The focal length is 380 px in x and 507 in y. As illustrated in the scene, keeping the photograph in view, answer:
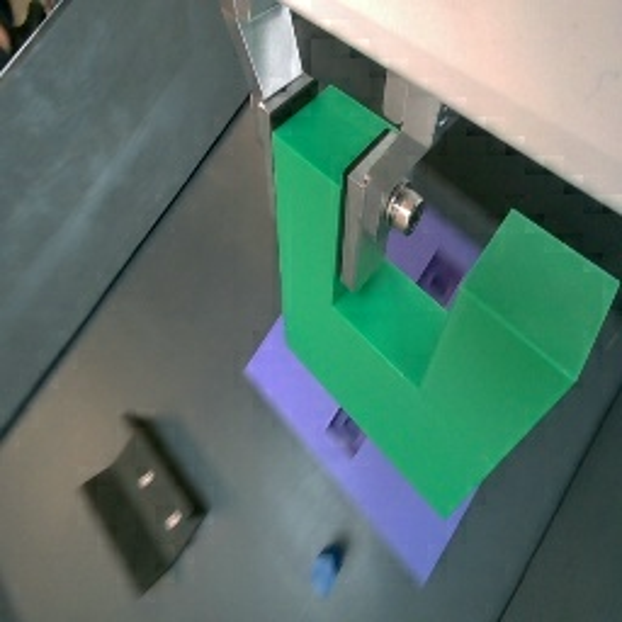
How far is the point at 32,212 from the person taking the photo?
475mm

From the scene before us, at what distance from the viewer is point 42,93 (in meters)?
0.462

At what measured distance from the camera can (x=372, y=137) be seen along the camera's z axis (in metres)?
0.121

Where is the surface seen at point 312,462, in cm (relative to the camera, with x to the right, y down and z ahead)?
(0.9, 12.9, 42.6)

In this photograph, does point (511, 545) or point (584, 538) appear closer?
point (584, 538)

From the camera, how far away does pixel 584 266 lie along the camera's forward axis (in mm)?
98

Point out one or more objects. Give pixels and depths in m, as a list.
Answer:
- block [411,365]: 0.136 m
- purple board [402,516]: 0.349 m
- grip [324,166]: 0.116 m

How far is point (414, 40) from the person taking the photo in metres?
0.073

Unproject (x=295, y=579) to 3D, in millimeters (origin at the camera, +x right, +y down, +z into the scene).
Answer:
(-10, 215, 401)

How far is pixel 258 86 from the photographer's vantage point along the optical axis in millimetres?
123

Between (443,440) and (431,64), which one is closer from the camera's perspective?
(431,64)

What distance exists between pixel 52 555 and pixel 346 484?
36.9cm

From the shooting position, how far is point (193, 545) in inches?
16.84

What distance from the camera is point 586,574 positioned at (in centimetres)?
32.7

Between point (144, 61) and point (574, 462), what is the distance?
61.9 centimetres

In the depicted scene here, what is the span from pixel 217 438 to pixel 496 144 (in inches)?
16.95

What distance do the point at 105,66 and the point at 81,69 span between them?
0.028 meters

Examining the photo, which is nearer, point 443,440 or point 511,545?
point 443,440
